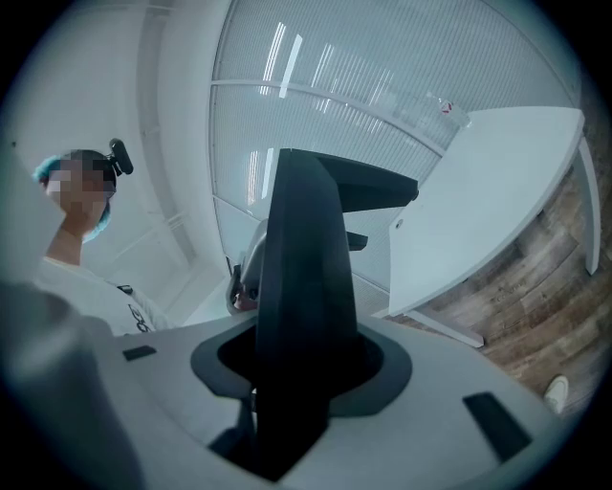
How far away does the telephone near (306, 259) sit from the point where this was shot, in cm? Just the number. 7.9
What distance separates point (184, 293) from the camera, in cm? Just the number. 230.0
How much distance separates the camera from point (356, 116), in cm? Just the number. 58.9
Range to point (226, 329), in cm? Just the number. 6.7
